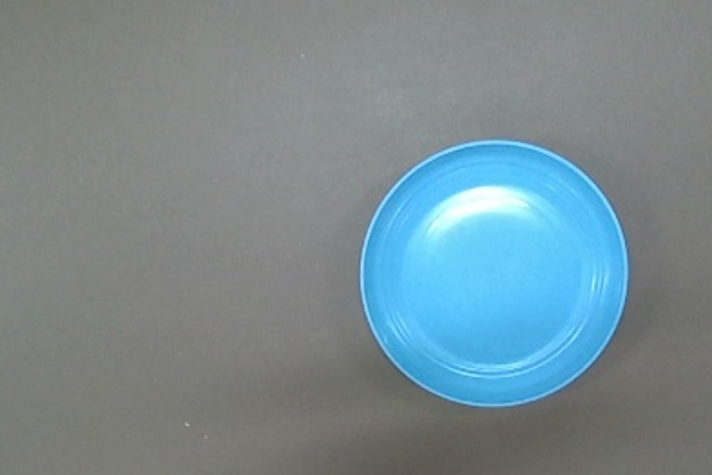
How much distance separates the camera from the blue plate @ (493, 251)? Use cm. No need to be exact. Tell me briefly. The blue plate @ (493, 251) lies at roughly 53 centimeters from the camera.
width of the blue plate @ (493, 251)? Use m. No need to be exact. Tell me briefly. The blue plate @ (493, 251) is roughly 0.20 meters across.
